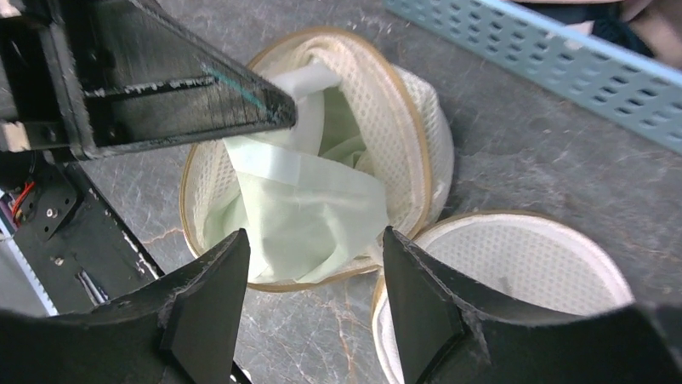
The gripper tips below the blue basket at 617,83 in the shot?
yes
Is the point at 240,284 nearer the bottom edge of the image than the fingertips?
yes
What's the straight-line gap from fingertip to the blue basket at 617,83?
192 mm
